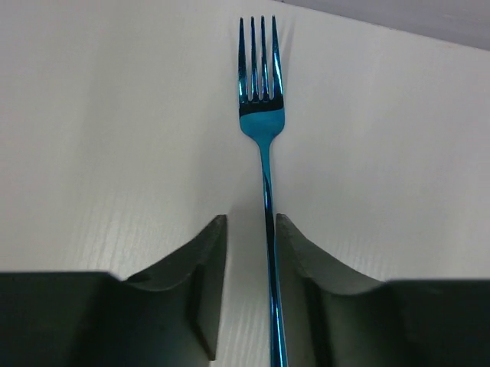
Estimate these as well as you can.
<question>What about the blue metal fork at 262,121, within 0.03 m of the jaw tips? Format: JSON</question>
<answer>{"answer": false}</answer>
